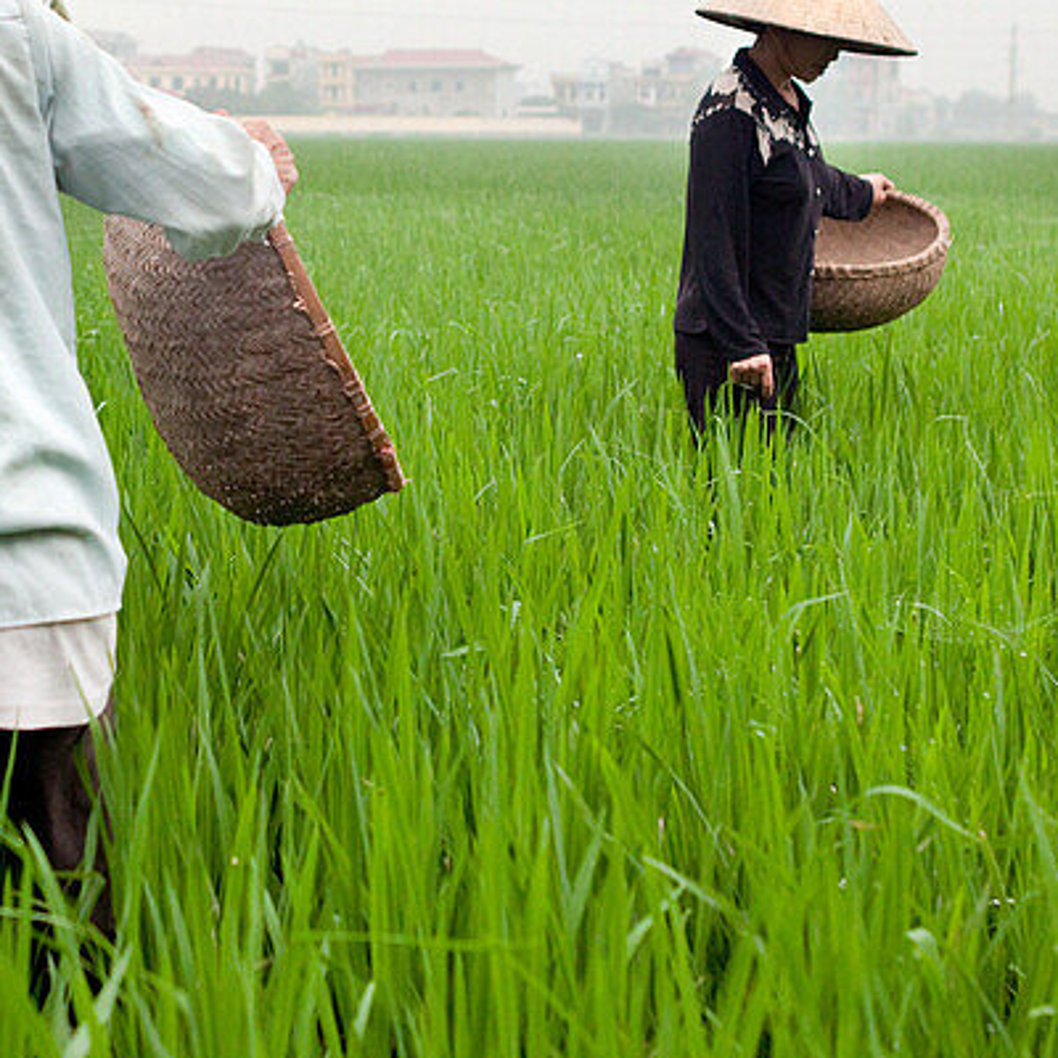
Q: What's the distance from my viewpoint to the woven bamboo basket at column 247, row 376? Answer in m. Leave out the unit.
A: 2.49
